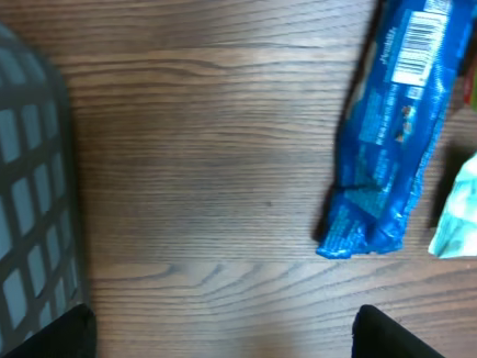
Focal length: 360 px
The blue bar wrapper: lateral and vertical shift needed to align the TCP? Right 0.102 metres, up 0.027 metres
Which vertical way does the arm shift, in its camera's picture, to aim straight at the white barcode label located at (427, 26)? Up
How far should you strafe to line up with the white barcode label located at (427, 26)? Right 0.111 metres
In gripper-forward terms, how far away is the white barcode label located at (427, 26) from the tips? Roughly 0.139 metres
